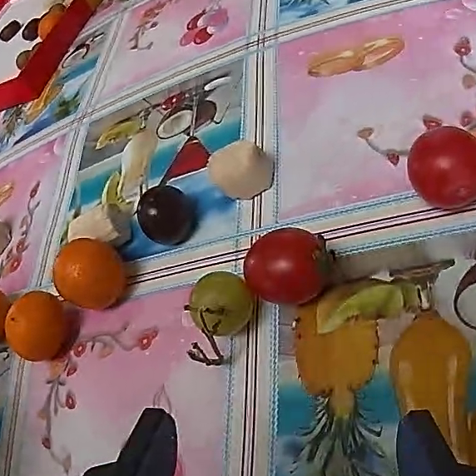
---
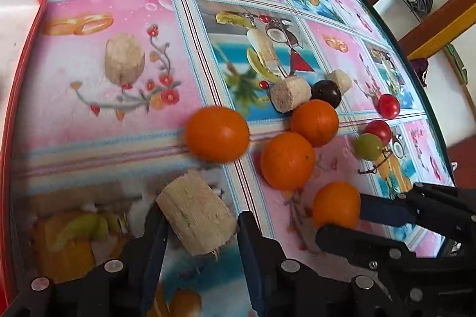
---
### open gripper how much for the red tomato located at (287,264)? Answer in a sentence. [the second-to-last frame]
Width-wise, the red tomato located at (287,264) comes in at 1.3 inches.

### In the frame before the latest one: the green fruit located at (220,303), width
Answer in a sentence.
The green fruit located at (220,303) is approximately 1.0 inches in width.

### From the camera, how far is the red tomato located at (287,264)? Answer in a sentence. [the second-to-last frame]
The scene depth at the red tomato located at (287,264) is 7.3 inches.

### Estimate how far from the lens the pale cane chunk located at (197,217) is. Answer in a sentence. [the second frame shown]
The estimated depth of the pale cane chunk located at (197,217) from the camera is 4.2 inches.

